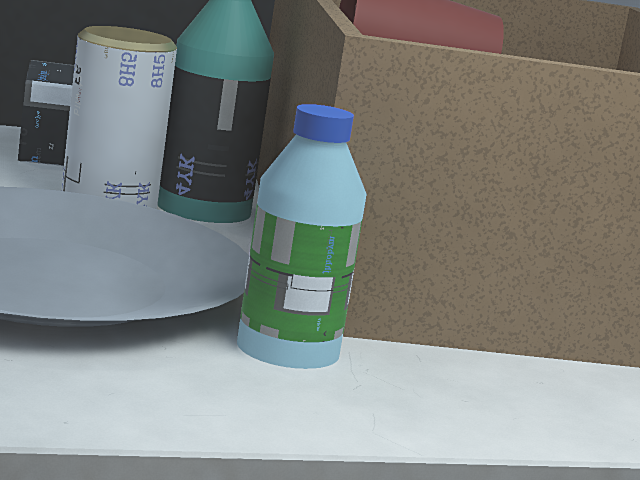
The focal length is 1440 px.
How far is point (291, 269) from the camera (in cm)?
74.4
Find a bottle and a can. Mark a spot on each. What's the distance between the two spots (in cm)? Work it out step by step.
Bottle: at (304, 246), depth ≈ 74.0 cm
Can: at (119, 114), depth ≈ 94.1 cm
Offset across the image ≈ 15.0 cm
Depth offset = 94.1 − 74.0 = 20.1 cm
Total distance = √(offset across the image² + depth offset²) = √(15.0² + 20.1²) = 25.1 cm
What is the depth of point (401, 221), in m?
0.801
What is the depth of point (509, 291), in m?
0.821
